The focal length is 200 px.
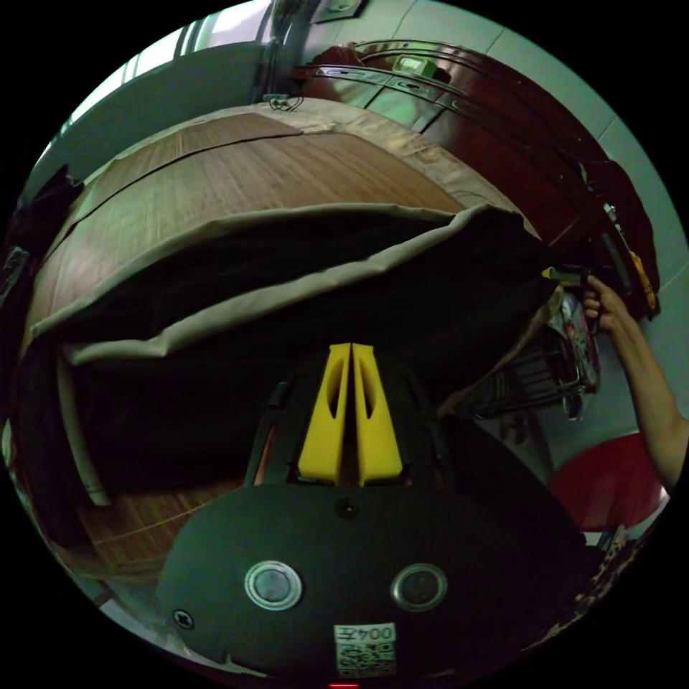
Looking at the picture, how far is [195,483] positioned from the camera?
0.141m

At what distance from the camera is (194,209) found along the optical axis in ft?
0.871

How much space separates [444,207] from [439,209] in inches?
1.51

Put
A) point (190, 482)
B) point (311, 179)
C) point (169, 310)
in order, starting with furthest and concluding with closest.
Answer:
point (311, 179)
point (169, 310)
point (190, 482)

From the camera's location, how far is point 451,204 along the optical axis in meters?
0.462

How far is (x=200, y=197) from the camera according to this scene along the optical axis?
279 mm

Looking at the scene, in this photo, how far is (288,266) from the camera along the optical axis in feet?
0.770

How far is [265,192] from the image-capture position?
31.3 cm

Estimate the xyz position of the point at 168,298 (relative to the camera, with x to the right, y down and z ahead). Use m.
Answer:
(-0.218, -0.064, 0.184)

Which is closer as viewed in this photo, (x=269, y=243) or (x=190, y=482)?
(x=190, y=482)

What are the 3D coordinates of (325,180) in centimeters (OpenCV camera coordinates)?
(-4.9, -39.1, 36.6)

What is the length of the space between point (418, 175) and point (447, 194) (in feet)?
0.396

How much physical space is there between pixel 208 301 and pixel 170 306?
2.08 inches

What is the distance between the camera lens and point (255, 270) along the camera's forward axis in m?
0.223

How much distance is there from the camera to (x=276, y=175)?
13.50 inches

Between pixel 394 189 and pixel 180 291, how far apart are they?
1.701 feet

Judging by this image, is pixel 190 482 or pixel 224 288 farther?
pixel 224 288

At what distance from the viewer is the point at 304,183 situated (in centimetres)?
34.6

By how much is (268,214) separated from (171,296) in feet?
0.577

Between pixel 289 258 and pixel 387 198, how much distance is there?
0.322 m

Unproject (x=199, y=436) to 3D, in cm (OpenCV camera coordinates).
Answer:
(-13.8, 8.0, 15.1)

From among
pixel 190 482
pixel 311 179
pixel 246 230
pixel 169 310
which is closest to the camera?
pixel 190 482
